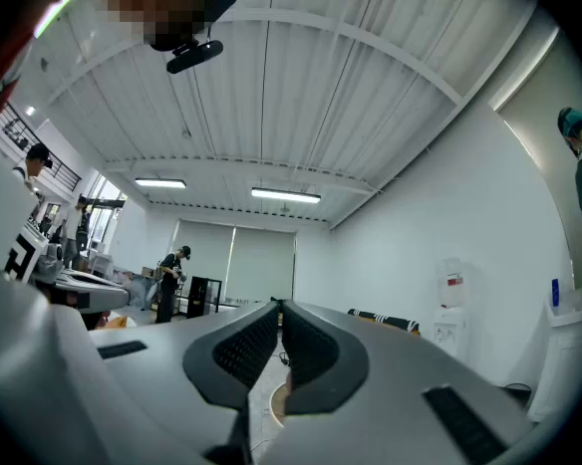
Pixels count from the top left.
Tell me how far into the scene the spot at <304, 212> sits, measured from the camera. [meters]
Maybe 3.538 meters.

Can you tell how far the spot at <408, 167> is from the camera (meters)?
It's about 1.774 meters away.

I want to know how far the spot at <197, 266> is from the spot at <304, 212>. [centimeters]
About 291.8 centimeters.

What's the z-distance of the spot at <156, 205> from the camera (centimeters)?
The camera is 337.1 centimeters from the spot at <156, 205>.

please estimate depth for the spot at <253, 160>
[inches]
Maybe 82.5 inches.

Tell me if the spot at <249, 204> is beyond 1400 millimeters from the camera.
yes

